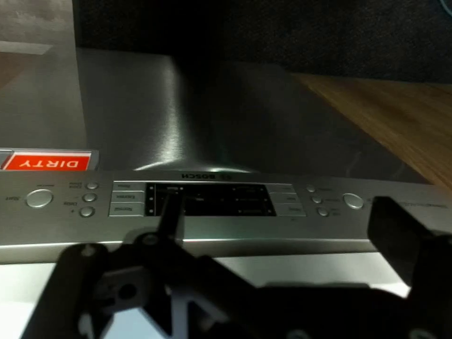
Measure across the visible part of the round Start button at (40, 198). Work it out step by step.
Actual size ≈ 2.2 cm
Opposite edges: (26, 198), (52, 198)
Size in the image = 52 - 26 = 26 px
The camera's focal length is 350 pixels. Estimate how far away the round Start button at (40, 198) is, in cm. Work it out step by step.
Depth = focal length × actual size / size in the image = 350 × 2.2 / 26 = 29.6 cm
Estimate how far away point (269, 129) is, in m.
0.521
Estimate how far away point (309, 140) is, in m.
0.502
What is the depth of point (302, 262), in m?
0.287
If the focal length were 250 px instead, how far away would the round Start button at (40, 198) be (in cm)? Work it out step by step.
Depth = focal length × actual size / size in the image = 250 × 2.2 / 26 = 21.2 cm
